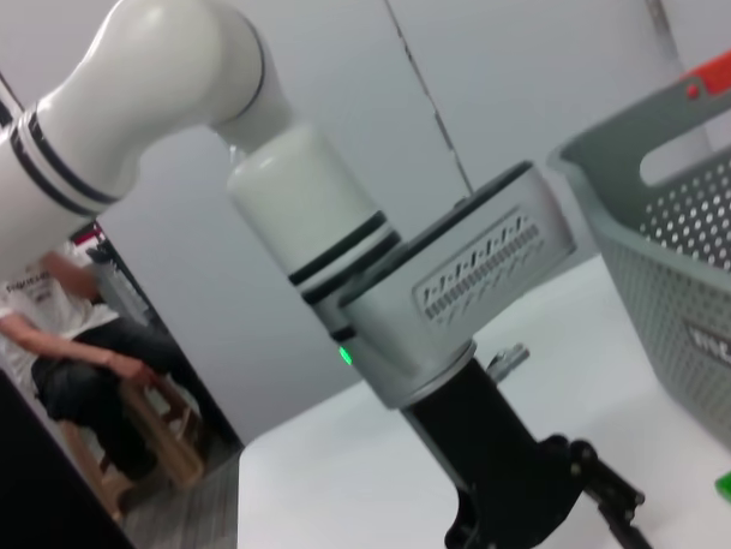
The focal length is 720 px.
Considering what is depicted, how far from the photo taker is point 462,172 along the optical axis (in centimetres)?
81.9

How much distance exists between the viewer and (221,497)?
224.9cm

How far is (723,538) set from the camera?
391 mm

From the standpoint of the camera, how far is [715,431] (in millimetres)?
452

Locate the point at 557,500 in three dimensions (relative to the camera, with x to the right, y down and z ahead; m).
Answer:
(0.099, 0.117, 0.377)

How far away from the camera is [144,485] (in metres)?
2.538

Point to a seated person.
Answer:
(88, 347)

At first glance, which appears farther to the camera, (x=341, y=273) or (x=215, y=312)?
(x=215, y=312)

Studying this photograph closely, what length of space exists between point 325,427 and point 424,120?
1.131 feet

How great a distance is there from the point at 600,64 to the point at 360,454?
0.488 metres

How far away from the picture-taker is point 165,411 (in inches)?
102.15

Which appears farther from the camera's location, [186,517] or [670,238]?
[186,517]

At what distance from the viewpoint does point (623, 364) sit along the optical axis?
1.887ft

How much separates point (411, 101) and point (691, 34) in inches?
11.55

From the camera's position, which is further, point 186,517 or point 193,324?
point 186,517

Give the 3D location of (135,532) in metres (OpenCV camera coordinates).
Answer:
(-0.730, 0.819, 2.337)

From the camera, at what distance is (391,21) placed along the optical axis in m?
0.764

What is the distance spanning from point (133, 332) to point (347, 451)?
1.837 meters
